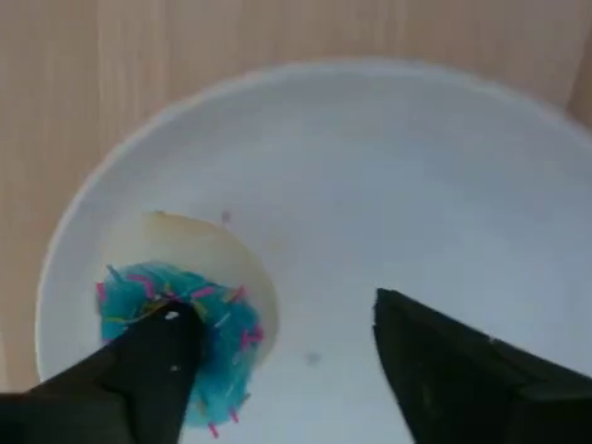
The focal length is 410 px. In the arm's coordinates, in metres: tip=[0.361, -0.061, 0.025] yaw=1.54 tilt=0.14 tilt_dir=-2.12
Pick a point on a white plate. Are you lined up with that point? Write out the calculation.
White plate: pixel (399, 177)
Spot straight below the gripper: (286, 266)
Error right in the image ≈ 0.033 m
Error up in the image ≈ 0.030 m
Image right, in the arm's axes = (cos(yaw), sin(yaw)) = (cos(1.54), sin(1.54)) = (0.031, 1.000)
Image up, in the arm's axes = (-sin(yaw), cos(yaw)) = (-1.000, 0.031)
Move = error right * image right + error up * image up = 0.033 * (0.031, 1.000) + 0.030 * (-1.000, 0.031) = (-0.029, 0.034) m
Goal = tip + move = (0.361, -0.061) + (-0.029, 0.034) = (0.332, -0.027) m
Distance to move = sqrt((-0.029)^2 + 0.034^2) = 0.045 m
Lined up (within 0.02 m)? 0.045 >= 0.02, so no
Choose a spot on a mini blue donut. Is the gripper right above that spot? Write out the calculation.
Mini blue donut: pixel (125, 287)
Spot straight below the gripper: (286, 266)
Error right in the image ≈ -0.051 m
Error up in the image ≈ -0.006 m
Image right, in the arm's axes = (cos(yaw), sin(yaw)) = (cos(1.54), sin(1.54)) = (0.031, 1.000)
Image up, in the arm's axes = (-sin(yaw), cos(yaw)) = (-1.000, 0.031)
Move = error right * image right + error up * image up = -0.051 * (0.031, 1.000) + (-0.006) * (-1.000, 0.031) = (0.004, -0.051) m
Goal = tip + move = (0.361, -0.061) + (0.004, -0.051) = (0.365, -0.112) m
Distance to move = sqrt(0.004^2 + (-0.051)^2) = 0.051 m
Lined up (within 0.02 m)? 0.051 >= 0.02, so no
